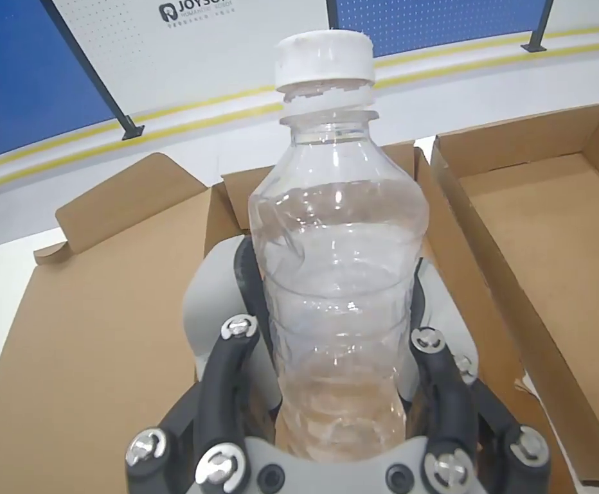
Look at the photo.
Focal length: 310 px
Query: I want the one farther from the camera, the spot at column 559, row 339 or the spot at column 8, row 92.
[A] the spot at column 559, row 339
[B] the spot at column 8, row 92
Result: [B]
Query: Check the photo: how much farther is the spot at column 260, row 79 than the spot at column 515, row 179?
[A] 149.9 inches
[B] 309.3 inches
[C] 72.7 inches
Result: [C]
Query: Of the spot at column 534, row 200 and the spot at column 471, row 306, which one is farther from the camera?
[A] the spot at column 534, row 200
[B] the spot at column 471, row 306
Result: [A]
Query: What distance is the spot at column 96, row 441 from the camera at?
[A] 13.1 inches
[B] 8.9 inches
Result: [B]
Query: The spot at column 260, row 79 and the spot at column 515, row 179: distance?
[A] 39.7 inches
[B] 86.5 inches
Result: [B]
